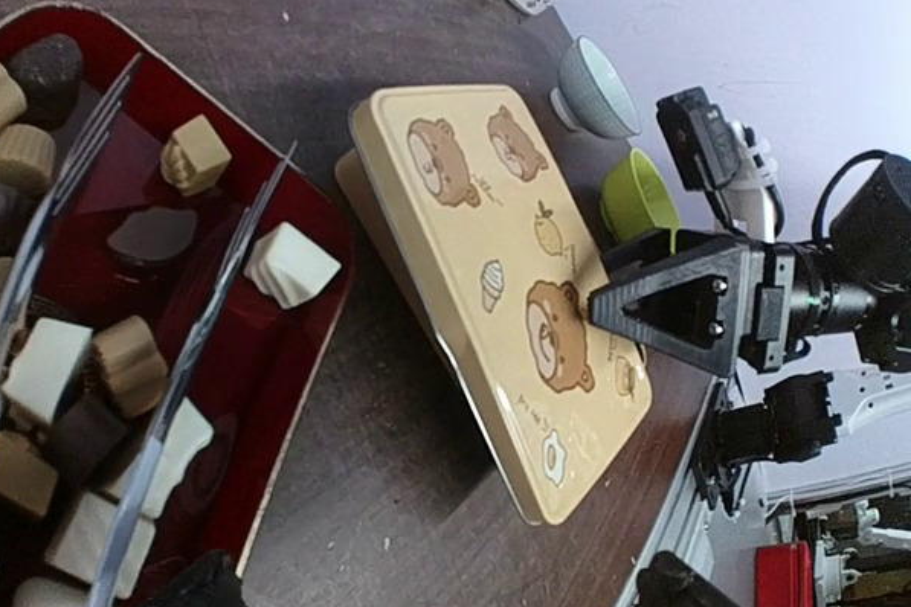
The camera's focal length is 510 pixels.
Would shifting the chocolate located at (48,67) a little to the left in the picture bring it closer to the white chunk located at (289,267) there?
no

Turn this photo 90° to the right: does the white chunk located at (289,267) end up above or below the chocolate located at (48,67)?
below

